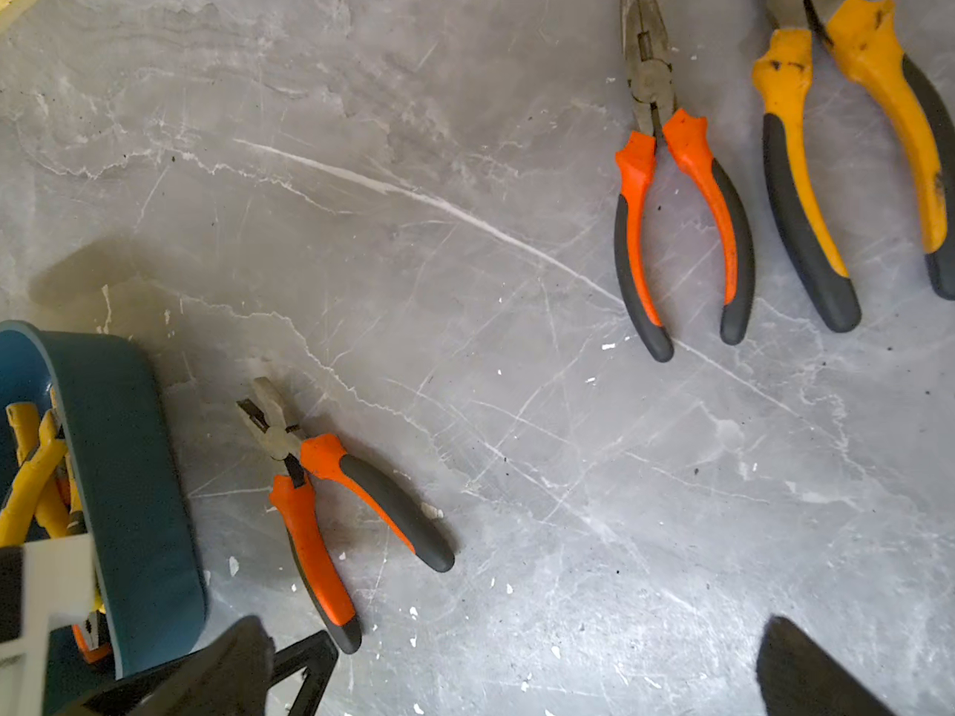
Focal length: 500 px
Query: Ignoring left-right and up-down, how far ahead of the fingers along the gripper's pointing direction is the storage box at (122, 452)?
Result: Approx. 0.199 m.
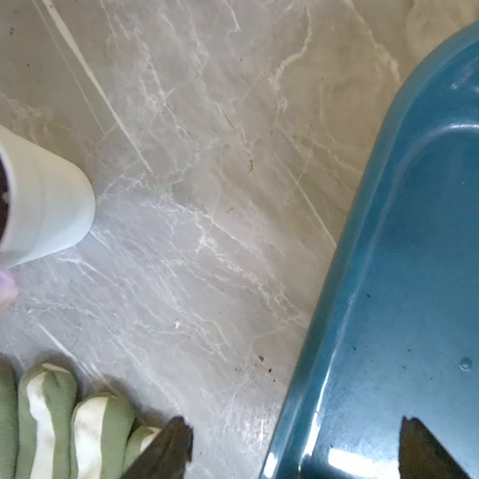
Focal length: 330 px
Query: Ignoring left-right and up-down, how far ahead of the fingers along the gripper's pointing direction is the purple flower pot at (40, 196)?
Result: Approx. 0.078 m.
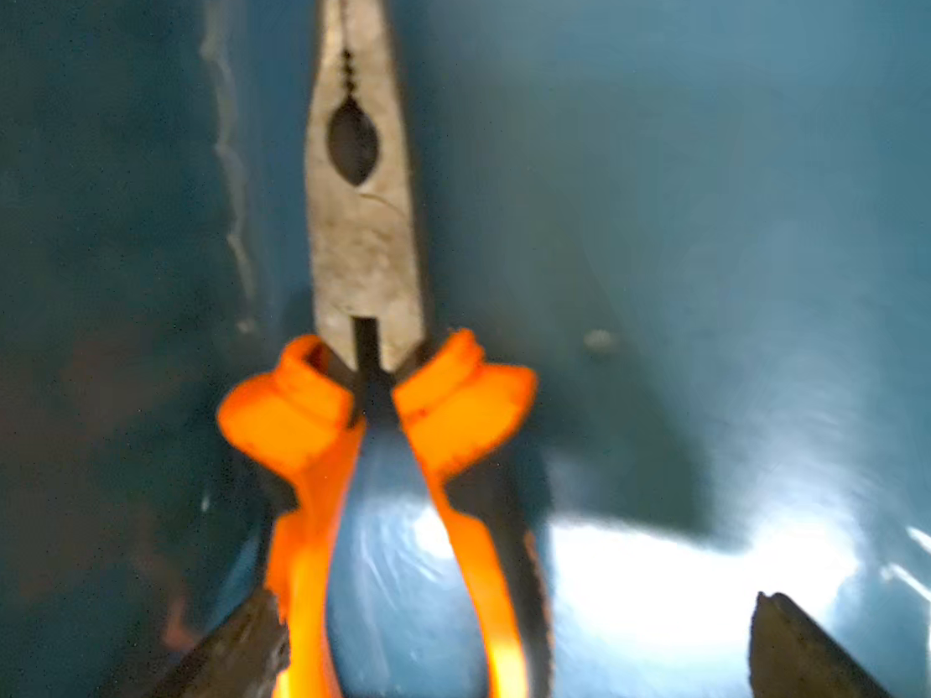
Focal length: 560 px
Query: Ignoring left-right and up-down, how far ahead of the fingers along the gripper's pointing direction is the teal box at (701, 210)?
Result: Approx. 0.032 m.
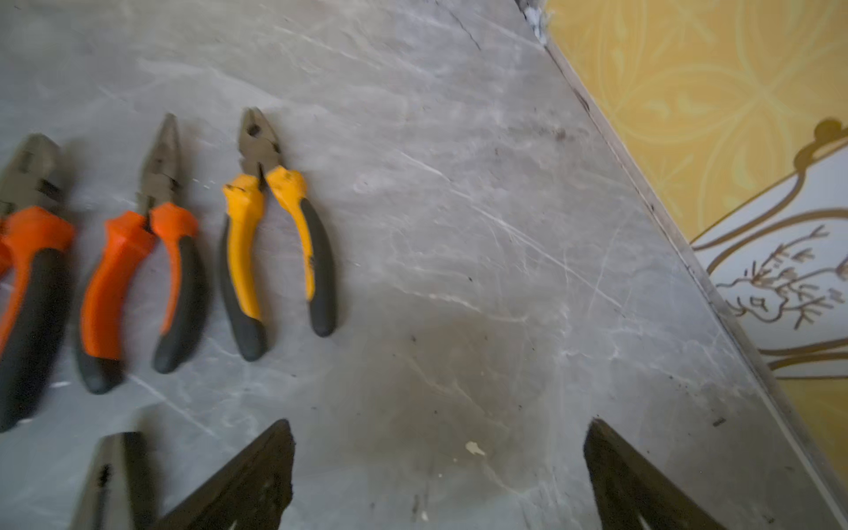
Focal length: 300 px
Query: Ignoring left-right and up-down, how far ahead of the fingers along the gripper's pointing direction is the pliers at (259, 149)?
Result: Approx. 0.148 m.
